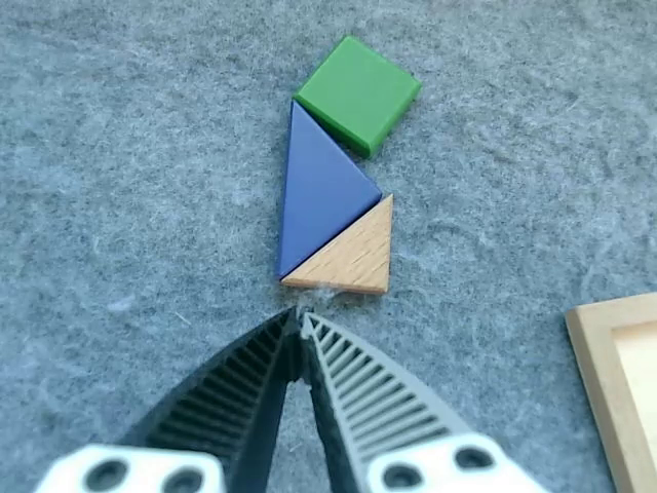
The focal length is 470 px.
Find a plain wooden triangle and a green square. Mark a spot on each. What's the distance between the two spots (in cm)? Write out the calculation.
Plain wooden triangle: at (354, 262), depth ≈ 14.5 cm
Green square: at (358, 92), depth ≈ 16.0 cm
Gap in the image plane ≈ 5.7 cm
Depth gap = 16.0 − 14.5 = 1.5 cm
Straight-line distance = √(gap in the image plane² + depth gap²) = √(5.7² + 1.5²) = 5.9 cm
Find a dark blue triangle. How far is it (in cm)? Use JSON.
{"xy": [319, 196], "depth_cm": 15.1}
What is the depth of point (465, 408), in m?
0.144
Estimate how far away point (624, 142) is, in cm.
17.4
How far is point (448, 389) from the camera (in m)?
0.145
